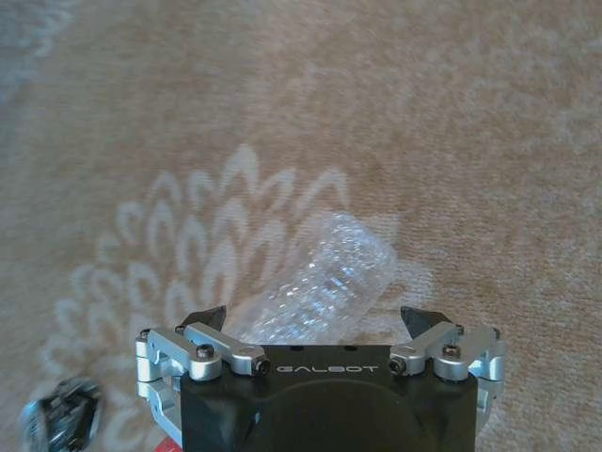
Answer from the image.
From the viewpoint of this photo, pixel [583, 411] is 20.8 cm away.
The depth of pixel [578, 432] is 20.7 cm.
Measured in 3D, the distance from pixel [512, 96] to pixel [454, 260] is 12.4 cm.
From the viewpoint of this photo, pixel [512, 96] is 25.8 cm away.
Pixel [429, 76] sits 28.4 cm from the camera.
